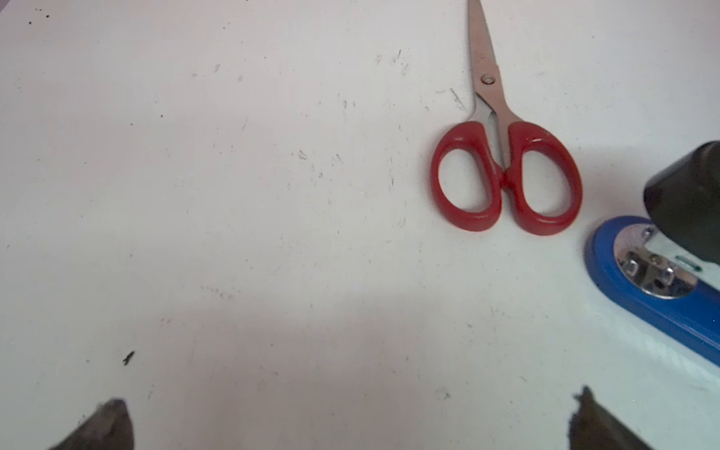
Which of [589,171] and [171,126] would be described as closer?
[589,171]

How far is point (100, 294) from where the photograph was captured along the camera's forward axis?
0.184m

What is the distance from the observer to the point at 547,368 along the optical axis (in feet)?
0.539

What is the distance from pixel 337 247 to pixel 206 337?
6.2 centimetres

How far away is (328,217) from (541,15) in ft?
0.619

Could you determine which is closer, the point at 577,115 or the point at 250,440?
the point at 250,440

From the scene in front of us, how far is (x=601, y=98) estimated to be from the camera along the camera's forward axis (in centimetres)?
23.1

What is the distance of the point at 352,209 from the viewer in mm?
201

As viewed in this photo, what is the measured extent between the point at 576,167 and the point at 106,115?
243 mm

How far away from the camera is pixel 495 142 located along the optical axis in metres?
0.214

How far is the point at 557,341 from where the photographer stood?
0.169m

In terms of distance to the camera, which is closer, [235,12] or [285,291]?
[285,291]

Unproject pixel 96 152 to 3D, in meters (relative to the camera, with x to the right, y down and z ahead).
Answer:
(-0.139, -0.036, 0.224)

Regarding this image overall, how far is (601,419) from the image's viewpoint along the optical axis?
3.54 inches

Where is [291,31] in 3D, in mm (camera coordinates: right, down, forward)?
(-44, -116, 269)

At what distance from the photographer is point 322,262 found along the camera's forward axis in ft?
0.616

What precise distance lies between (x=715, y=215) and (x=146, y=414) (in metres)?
0.189

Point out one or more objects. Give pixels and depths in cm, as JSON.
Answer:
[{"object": "scissors", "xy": [503, 169], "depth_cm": 20.4}]
